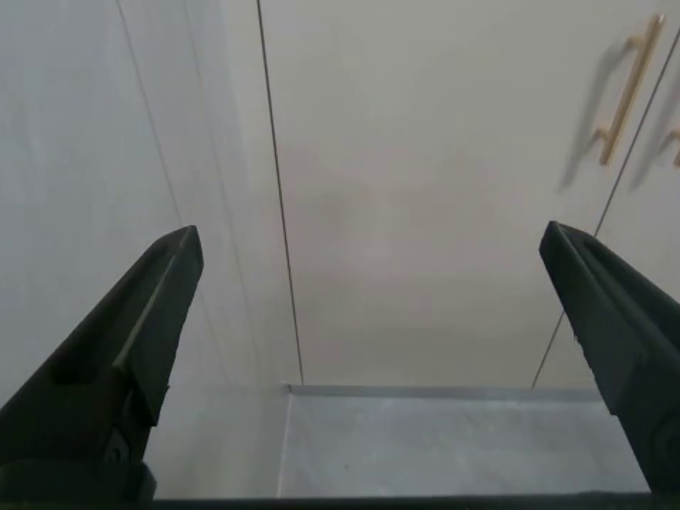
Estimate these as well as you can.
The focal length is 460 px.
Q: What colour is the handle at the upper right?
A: The handle is a gold or brass colour.
Q: Distance from camera to pixel (94, 223): does it exceed 110 millimeters?
A: Yep.
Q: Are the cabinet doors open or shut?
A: Shut
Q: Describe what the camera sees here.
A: Two black gripper fingers reach in from the sides in front of pale cabinet doors with bar handles, with a plain pale panel on the left and a grey surface below.
